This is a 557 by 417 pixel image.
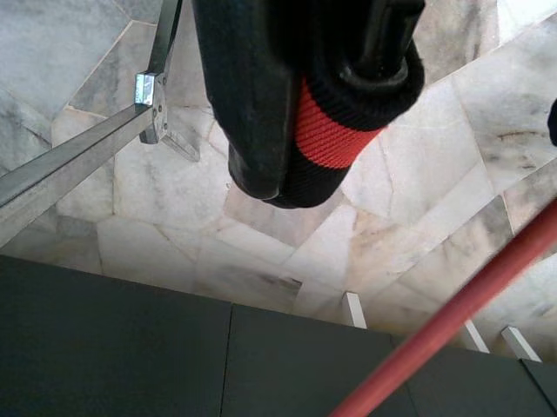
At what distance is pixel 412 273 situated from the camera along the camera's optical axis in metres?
0.94

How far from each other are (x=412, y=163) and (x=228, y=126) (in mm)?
795

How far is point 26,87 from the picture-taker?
73.4 centimetres

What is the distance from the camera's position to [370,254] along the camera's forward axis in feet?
2.96

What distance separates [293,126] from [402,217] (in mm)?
842

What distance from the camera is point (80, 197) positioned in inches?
31.08

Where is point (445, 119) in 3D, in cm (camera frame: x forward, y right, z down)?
(77.5, 36.7, -18.5)

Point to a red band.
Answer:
(326,135)

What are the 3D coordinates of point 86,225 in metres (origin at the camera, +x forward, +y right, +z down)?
(0.837, -0.457, 0.053)

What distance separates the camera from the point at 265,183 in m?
0.07

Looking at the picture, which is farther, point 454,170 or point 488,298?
point 454,170

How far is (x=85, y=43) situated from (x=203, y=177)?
344 millimetres

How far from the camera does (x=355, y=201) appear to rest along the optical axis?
2.682ft

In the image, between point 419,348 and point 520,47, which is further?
point 520,47

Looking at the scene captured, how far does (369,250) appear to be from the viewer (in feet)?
2.94

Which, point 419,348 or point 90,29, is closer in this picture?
point 419,348

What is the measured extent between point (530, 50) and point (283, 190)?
0.84 meters

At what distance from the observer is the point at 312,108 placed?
2.32 inches
